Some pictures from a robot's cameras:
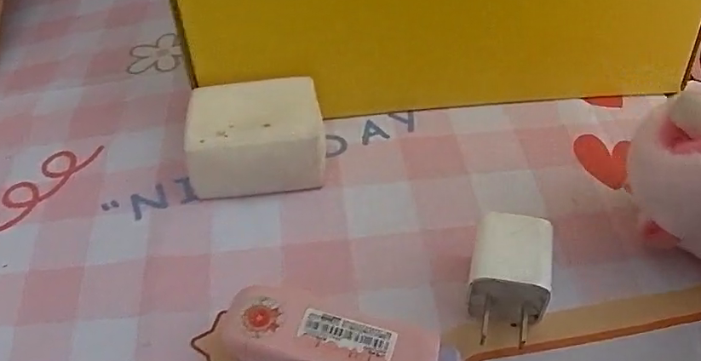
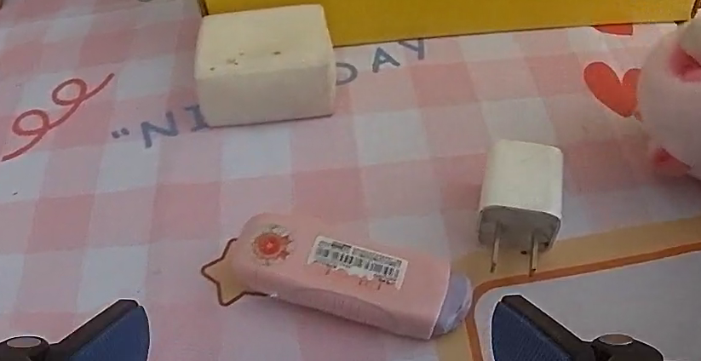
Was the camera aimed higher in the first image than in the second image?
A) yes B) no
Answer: A)
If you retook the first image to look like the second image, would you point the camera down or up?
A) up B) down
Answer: B)
